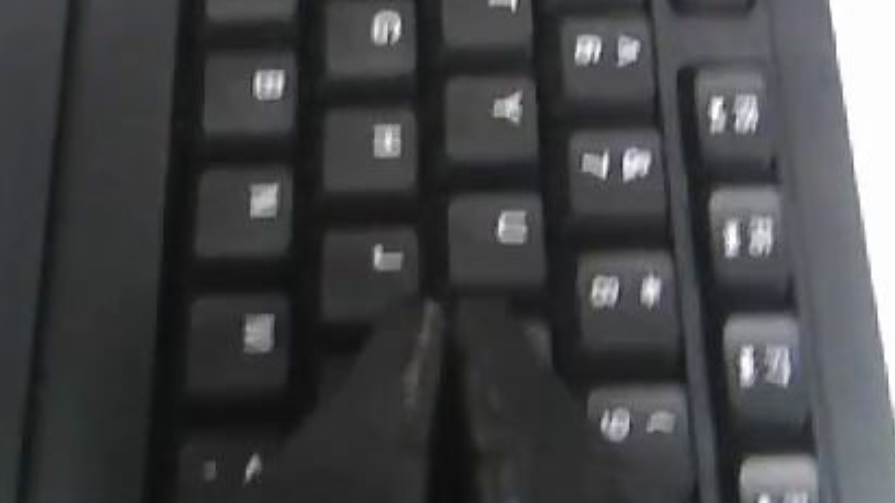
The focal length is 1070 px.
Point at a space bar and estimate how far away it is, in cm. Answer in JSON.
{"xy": [99, 347], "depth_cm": 15.6}
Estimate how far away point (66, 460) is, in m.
0.15
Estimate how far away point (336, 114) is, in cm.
16.7
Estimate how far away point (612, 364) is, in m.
0.16
